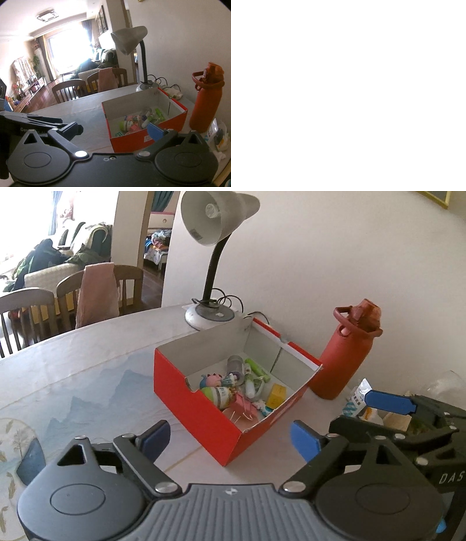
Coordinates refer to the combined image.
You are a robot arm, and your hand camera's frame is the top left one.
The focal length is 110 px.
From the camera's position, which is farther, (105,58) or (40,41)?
(40,41)

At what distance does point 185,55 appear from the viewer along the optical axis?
478mm

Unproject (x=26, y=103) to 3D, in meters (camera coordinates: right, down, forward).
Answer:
(-2.553, 0.171, 2.401)

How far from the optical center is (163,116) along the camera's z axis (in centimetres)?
43.8

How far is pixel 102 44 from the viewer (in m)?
3.70

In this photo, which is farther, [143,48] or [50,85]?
[50,85]

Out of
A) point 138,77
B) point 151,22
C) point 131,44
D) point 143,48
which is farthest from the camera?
point 138,77

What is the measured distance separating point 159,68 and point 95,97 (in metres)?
0.56

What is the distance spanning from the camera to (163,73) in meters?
0.76

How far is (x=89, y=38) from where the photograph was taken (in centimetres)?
406.5

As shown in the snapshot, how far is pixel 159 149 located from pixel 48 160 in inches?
2.70

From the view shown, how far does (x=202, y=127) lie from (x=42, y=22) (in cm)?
445.8

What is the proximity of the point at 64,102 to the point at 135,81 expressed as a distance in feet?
6.35

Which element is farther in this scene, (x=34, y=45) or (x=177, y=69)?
(x=34, y=45)

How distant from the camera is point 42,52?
3.70 metres

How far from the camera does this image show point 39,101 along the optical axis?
2894 mm

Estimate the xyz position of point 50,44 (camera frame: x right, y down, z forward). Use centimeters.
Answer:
(-284.4, -246.9, 383.2)

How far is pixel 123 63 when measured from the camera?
6.968ft

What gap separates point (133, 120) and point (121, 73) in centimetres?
81.2

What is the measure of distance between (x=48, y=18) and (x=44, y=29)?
2.812 feet

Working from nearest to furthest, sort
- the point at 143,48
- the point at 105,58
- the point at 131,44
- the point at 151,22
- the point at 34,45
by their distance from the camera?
the point at 131,44, the point at 143,48, the point at 151,22, the point at 105,58, the point at 34,45

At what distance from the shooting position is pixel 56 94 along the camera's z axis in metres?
1.12

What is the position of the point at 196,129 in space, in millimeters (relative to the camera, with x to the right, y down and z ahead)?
(317, 121, 305)
